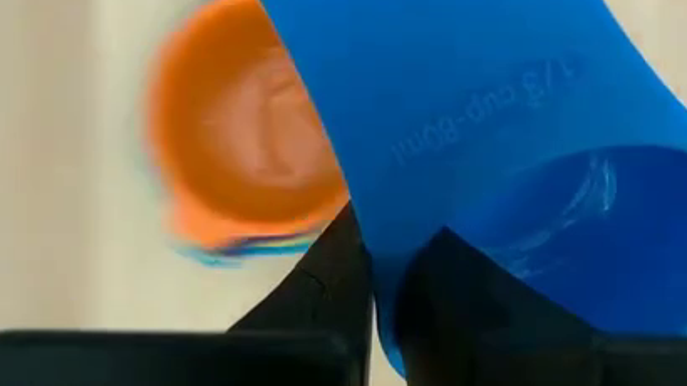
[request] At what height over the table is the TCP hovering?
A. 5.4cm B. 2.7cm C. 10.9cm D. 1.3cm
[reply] C
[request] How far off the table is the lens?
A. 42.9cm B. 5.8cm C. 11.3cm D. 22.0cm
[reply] D
